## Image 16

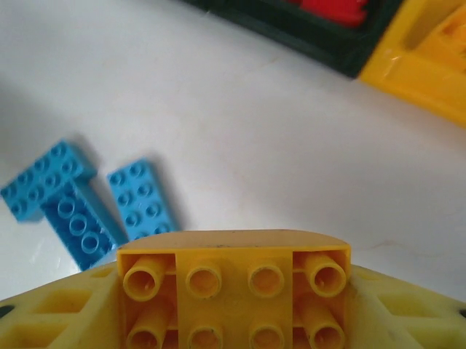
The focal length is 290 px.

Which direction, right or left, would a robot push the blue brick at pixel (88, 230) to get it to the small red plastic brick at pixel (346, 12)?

right

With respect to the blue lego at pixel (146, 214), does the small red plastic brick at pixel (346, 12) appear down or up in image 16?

up

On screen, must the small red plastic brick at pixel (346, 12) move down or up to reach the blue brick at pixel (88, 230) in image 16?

down

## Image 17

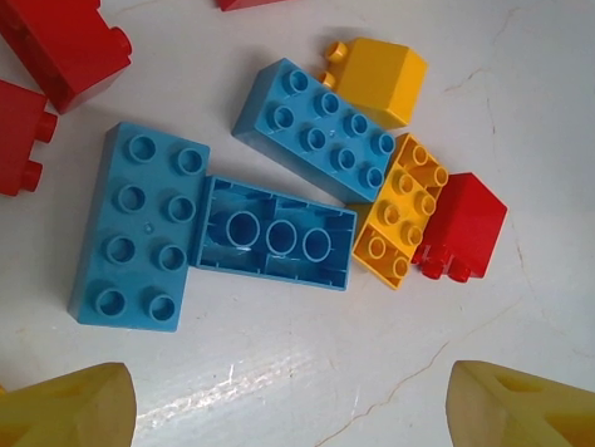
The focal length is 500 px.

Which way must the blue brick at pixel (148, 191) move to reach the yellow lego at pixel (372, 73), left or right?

right

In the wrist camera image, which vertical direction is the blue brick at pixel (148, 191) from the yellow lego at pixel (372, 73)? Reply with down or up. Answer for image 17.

down

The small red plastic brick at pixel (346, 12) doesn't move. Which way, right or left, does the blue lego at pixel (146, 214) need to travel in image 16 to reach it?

right

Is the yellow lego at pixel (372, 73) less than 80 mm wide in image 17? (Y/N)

Y

